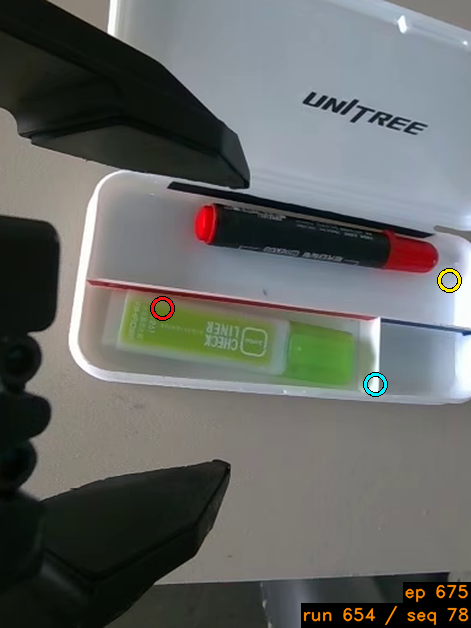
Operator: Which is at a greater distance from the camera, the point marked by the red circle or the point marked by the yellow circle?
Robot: point marked by the yellow circle
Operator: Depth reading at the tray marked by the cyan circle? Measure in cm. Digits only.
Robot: 22.7
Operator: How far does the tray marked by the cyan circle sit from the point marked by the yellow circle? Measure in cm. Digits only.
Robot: 7.5
